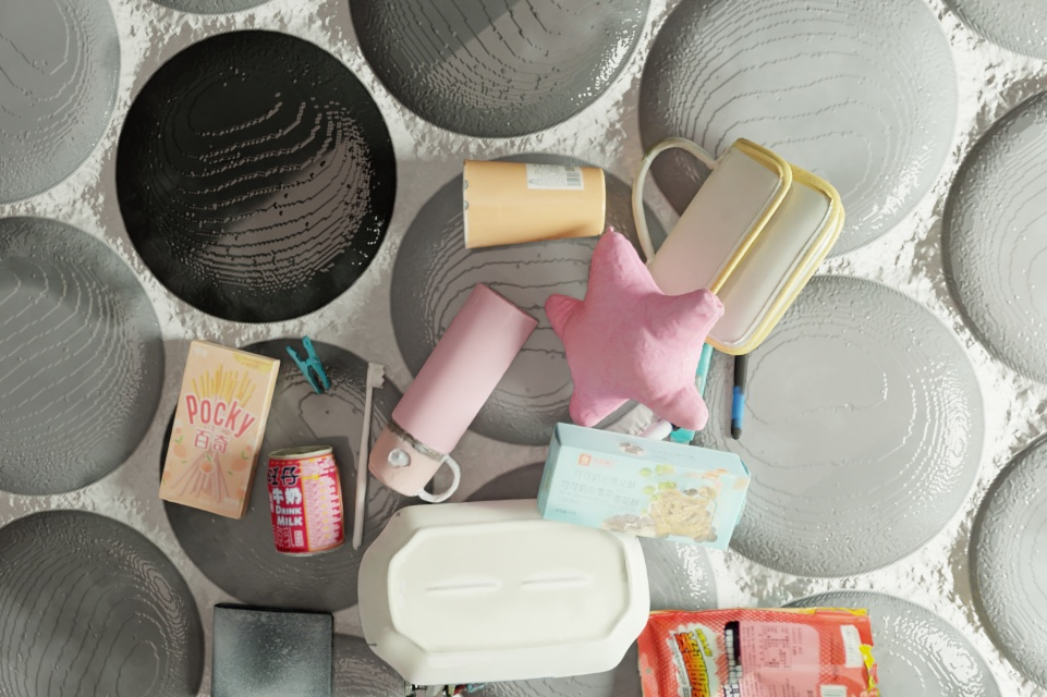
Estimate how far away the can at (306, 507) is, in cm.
93.0
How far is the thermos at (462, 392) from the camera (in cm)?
90.5
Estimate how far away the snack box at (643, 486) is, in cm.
88.2
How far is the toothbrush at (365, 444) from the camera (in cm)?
94.7
